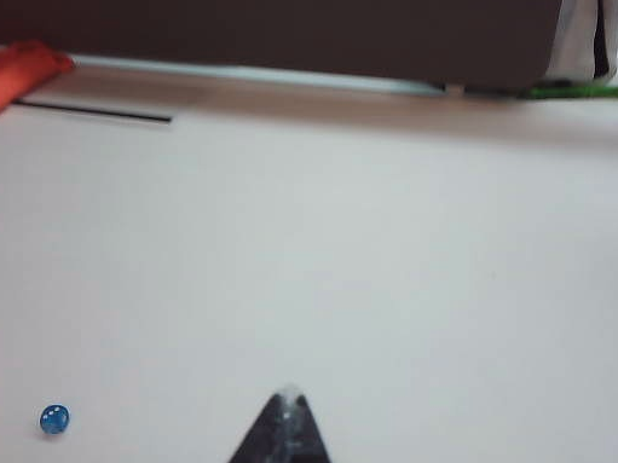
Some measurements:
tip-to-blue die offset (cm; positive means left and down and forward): [15.8, 20.2, 13.4]
